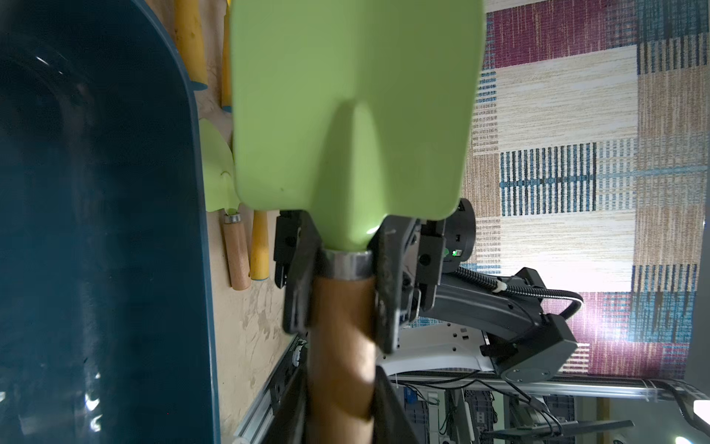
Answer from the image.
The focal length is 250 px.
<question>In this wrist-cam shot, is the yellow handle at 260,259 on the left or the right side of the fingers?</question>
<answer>left</answer>
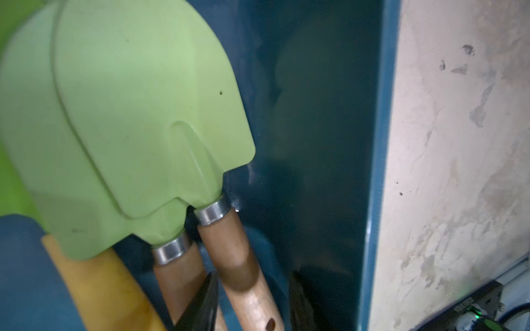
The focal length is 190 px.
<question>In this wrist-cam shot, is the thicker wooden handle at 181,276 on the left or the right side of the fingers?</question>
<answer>left</answer>
